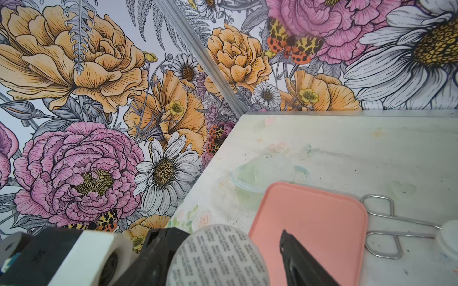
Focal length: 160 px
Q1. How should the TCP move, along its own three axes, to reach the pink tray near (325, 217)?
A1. 21.7 centimetres right, 19.3 centimetres down and 19.0 centimetres forward.

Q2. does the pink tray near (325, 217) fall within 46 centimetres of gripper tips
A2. Yep.

